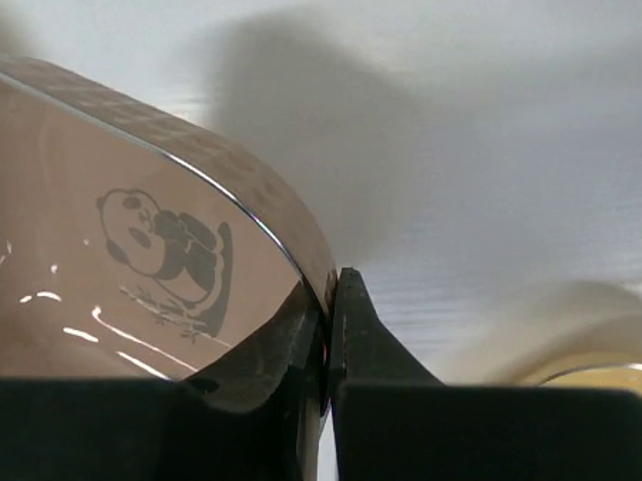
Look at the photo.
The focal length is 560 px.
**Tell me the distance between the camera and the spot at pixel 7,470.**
32 mm

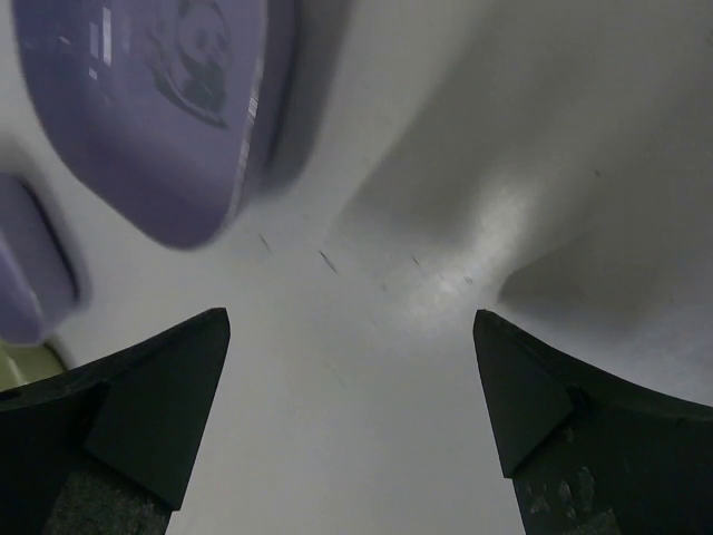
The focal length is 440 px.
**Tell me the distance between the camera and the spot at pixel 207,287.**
250 mm

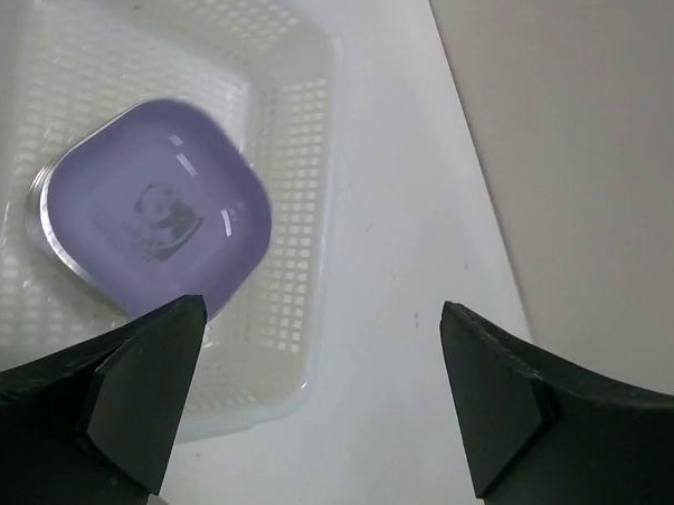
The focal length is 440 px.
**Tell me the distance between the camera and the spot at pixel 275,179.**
416 mm

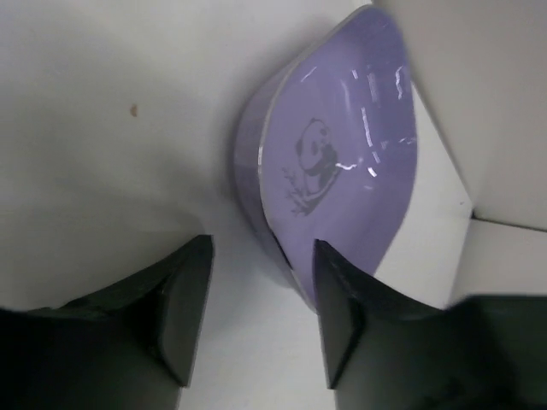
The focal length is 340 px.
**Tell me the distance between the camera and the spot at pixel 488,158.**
413 mm

